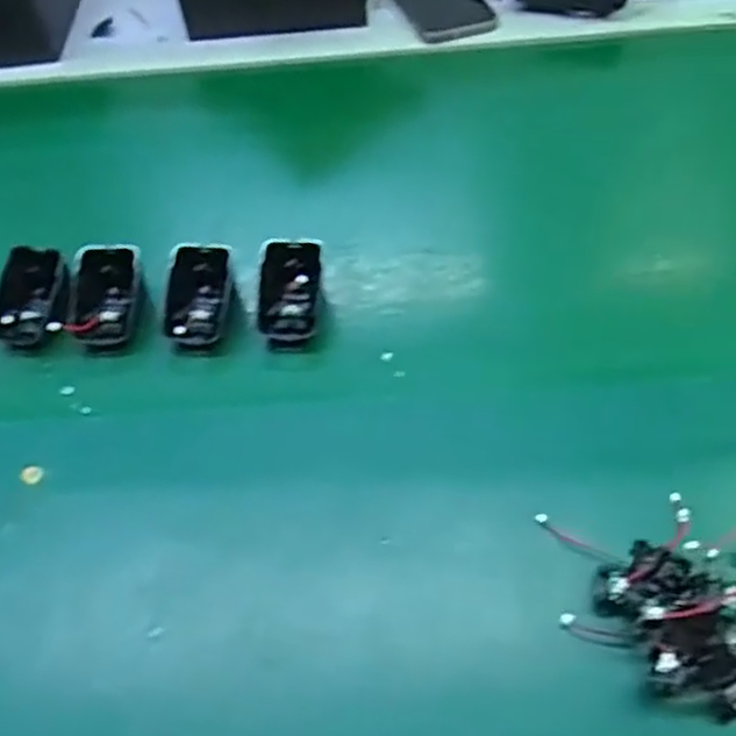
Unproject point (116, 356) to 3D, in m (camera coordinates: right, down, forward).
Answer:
(-0.171, -0.008, 0.547)

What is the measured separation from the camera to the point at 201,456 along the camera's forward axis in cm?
49.8

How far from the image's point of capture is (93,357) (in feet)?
1.790

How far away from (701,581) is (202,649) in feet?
0.852

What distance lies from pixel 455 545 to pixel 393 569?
3.6cm

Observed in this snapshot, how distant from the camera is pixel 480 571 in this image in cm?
43.4

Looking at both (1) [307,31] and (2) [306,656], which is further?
(1) [307,31]

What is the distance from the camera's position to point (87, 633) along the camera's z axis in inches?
17.26

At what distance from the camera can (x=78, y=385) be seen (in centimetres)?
53.9

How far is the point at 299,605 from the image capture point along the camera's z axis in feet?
1.431

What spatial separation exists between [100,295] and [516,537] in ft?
1.076

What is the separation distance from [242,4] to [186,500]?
473 mm

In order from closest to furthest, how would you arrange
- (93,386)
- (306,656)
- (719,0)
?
1. (306,656)
2. (93,386)
3. (719,0)

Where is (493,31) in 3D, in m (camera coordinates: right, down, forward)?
(0.119, -0.318, 0.749)

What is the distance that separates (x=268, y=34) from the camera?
75.1 centimetres

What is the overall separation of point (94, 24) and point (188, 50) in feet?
0.443

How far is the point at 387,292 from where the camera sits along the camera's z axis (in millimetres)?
559

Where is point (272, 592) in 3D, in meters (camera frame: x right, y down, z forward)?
(-0.052, 0.122, 0.441)

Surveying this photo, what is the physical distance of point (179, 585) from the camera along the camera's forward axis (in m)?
0.447

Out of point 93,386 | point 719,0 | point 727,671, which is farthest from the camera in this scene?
point 719,0

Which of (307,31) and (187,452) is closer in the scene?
(187,452)

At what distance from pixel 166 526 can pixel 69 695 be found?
9.8 centimetres
